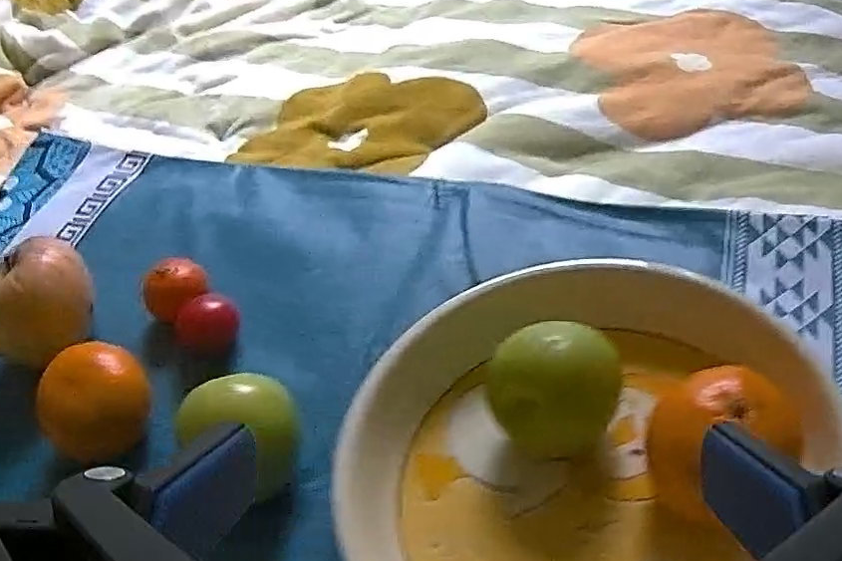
As the crow flies, the yellow bowl seen at column 676, row 305 to the large orange seen at column 95, row 396 is 263 mm.
Given the yellow bowl and the green apple seen at column 554, row 382, the farther one from the lens is the yellow bowl.
The real-world width of the green apple seen at column 554, row 382 is close to 51 mm.
The large orange seen at column 95, row 396 is at a depth of 298 mm.
